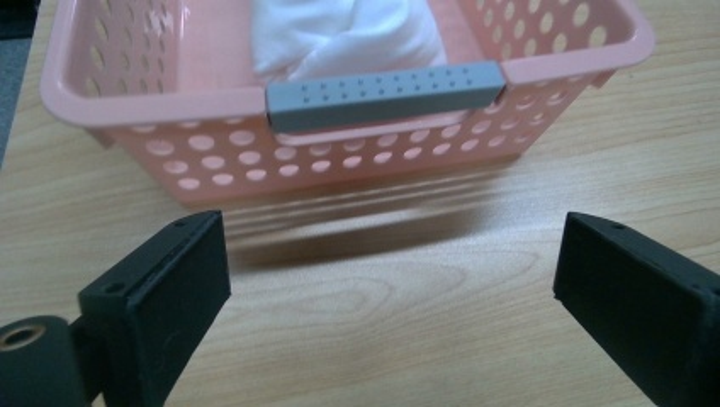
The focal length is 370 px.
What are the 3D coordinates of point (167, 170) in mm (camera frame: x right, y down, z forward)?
(-78, -13, 148)

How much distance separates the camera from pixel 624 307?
0.075 meters

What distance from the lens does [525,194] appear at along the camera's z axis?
202 millimetres

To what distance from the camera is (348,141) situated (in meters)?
0.159

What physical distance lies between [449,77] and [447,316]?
0.351 feet

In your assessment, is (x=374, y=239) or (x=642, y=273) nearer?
(x=642, y=273)

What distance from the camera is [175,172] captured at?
151mm

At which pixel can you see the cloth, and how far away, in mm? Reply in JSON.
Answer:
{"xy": [348, 33], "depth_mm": 160}

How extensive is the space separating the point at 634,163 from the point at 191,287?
0.804 ft

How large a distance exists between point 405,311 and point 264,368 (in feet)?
0.219

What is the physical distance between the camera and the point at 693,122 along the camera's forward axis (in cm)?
23.2

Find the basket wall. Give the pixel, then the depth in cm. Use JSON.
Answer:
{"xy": [340, 160], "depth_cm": 17.2}

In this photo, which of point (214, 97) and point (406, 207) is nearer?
point (214, 97)

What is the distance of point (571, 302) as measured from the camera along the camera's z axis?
0.092 metres

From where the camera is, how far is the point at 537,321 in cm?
17.2

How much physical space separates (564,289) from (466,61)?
18.6 cm

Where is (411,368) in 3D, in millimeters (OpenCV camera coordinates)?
(23, 72, 161)

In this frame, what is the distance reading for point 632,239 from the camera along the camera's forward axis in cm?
7.7

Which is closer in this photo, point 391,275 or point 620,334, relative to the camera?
point 620,334
